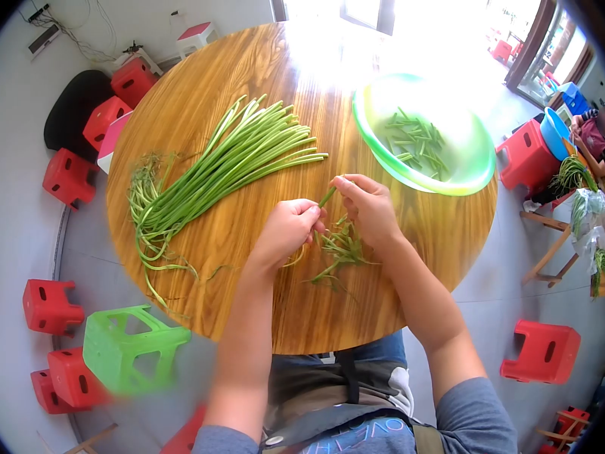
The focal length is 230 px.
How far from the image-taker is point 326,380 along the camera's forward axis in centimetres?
42.7

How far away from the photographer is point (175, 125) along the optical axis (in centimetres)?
48.9

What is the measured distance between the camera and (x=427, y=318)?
0.921 ft

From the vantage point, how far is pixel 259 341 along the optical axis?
0.904 ft

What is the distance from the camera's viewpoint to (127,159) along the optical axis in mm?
474

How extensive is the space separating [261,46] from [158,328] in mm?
1154

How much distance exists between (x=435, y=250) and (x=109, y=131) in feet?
4.878

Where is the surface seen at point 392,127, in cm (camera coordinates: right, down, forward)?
(19.8, -21.7, 44.3)

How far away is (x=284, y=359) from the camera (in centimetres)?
49.1

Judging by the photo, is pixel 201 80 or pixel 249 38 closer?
pixel 201 80

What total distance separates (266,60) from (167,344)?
1141 millimetres

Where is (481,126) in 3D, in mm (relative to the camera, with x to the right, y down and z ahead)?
(373, -209, 339)

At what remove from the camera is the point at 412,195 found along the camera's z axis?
39.7 centimetres

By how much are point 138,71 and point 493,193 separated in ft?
7.175

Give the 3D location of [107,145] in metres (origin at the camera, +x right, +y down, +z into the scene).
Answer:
(-1.001, -0.439, 0.830)

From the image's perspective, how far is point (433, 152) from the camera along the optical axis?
42.1 centimetres

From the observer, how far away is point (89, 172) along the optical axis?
1130mm

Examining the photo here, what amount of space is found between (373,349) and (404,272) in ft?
0.946

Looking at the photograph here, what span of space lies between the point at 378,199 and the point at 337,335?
0.214 m
